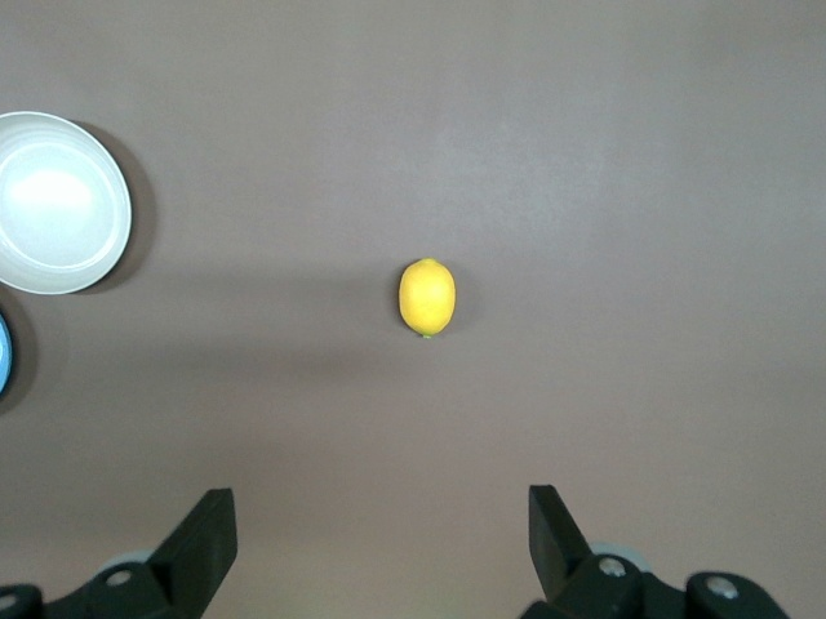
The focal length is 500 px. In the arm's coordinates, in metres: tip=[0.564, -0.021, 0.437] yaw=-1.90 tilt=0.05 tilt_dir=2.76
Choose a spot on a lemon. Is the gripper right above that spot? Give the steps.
Lemon: at (426, 289)
Spot straight below the gripper: (403, 310)
Error right in the picture ≈ 0.024 m
Error up in the picture ≈ 0.024 m
Picture right, in the arm's axes = (cos(yaw), sin(yaw)) = (cos(-1.90), sin(-1.90)) = (-0.323, -0.946)
Picture up, in the arm's axes = (-sin(yaw), cos(yaw)) = (0.946, -0.323)
Move = error right × picture right + error up × picture up = 0.024 × (-0.323, -0.946) + 0.024 × (0.946, -0.323) = (0.015, -0.030) m
New position = tip + move = (0.564, -0.021) + (0.015, -0.030) = (0.579, -0.051) m
Distance to move = √(0.015² + (-0.030)²) = 0.034 m
Lined up (within 0.02 m)? 0.034 ≥ 0.02, so no
